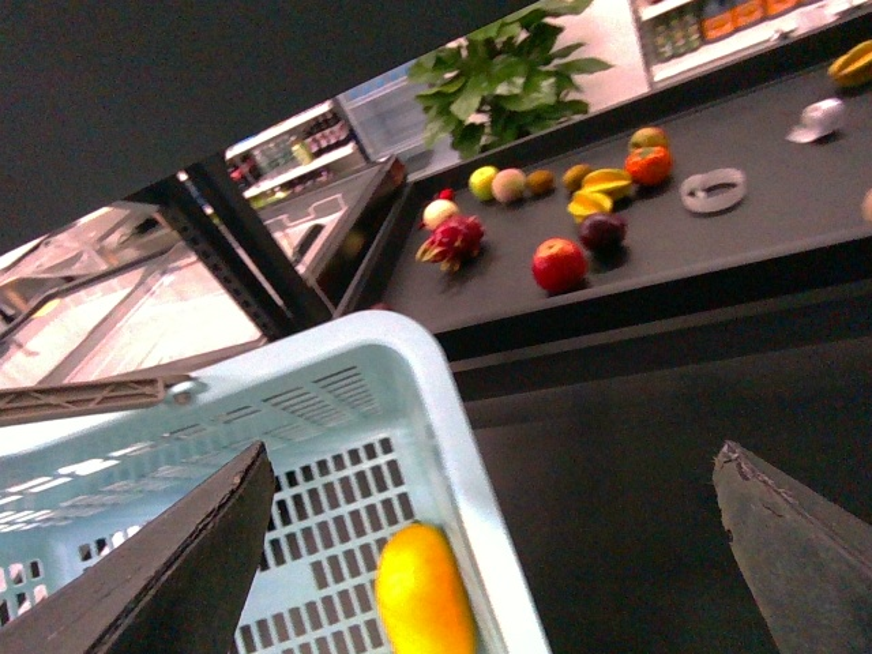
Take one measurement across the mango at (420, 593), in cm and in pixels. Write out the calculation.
Physical size ≈ 6.4 cm
Opposite edges: (377, 605), (464, 582)
Size in the image = √((464 − 377)² + (605 − 582)²) = 90 px
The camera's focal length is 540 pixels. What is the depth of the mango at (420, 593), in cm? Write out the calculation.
Depth = focal length × physical size / size in the image = 540 × 6.4 / 90 = 38.4 cm
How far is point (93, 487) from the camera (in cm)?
36.3
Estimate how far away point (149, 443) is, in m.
0.309
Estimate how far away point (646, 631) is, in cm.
51.6
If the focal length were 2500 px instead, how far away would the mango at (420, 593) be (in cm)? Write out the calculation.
Depth = focal length × physical size / size in the image = 2500 × 6.4 / 90 = 177.8 cm
